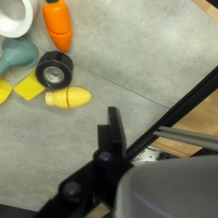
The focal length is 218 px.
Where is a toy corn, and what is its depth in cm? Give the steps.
Pixel: (68, 97)
Endpoints: (45, 97), (91, 97)
Size in pixels = 91 - 45 = 46 px
True size ≈ 7.9 cm
Distance = focal length × true size / size in pixels = 218 × 7.9 / 46 = 37.4 cm
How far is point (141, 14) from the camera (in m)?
0.298
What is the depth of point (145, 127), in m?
0.455
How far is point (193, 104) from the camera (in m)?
0.382
